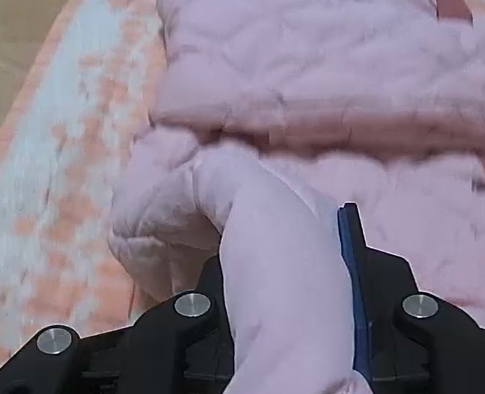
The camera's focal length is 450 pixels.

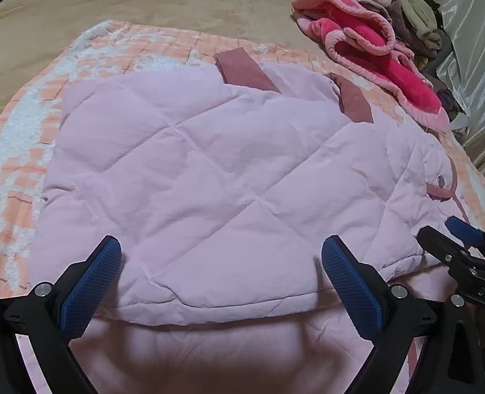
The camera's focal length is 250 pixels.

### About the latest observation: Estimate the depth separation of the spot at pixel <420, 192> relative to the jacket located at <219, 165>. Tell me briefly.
Estimated 4.7 cm.

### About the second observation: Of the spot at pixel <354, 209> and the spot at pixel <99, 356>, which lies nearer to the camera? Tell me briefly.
The spot at pixel <99, 356> is closest.

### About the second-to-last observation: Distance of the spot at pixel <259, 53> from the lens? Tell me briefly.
Around 35.5 cm.

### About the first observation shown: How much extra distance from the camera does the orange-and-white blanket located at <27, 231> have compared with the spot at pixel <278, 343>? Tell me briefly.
It's 22.7 cm deeper.

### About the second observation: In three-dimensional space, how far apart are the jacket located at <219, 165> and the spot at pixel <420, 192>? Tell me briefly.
approx 19.6 cm

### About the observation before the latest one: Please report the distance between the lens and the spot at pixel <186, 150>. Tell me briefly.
Estimated at 33.0 cm.

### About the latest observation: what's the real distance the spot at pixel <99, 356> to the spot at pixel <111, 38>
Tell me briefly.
I'd say 46.6 cm.

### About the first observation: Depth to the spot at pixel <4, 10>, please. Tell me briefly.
Around 48.8 cm.

